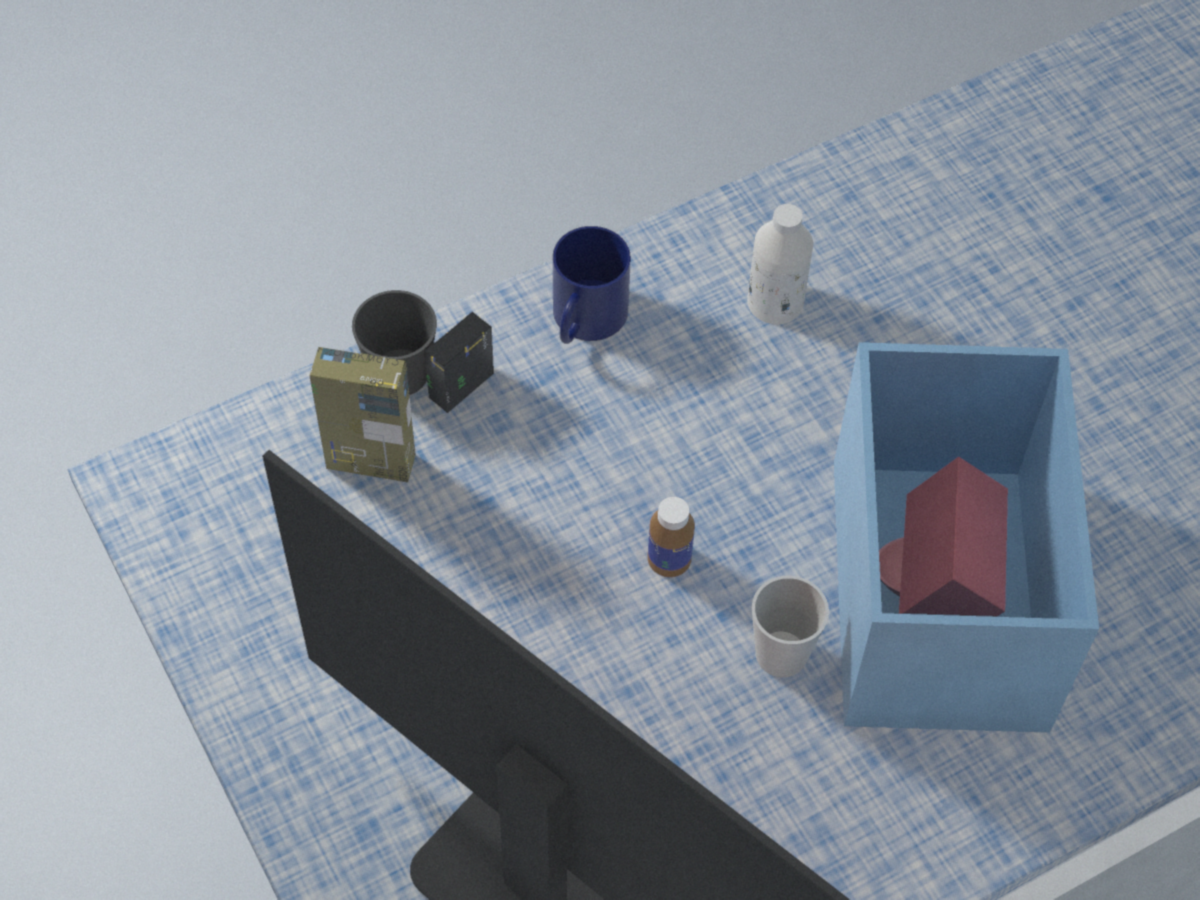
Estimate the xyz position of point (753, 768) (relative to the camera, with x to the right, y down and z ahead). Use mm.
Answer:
(147, 305, 2016)

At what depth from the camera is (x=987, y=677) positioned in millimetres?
1942

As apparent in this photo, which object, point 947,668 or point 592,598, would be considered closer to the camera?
point 947,668

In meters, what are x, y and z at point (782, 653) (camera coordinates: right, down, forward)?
(0.174, 0.194, 2.007)

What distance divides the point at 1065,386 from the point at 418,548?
661 mm

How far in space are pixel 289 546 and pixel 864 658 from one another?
53.2 cm

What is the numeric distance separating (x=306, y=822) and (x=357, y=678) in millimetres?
168

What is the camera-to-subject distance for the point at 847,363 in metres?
2.267

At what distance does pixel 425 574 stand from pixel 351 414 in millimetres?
501

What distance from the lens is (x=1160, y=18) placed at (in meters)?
2.541

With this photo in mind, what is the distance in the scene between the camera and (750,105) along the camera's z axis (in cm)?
370.3

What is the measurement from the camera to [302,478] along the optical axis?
165.8cm

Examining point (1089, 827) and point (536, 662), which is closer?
point (536, 662)

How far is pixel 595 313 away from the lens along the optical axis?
2234mm

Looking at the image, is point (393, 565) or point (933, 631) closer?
point (393, 565)

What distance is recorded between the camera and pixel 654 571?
2127 mm

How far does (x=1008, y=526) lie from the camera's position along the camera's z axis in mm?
2159
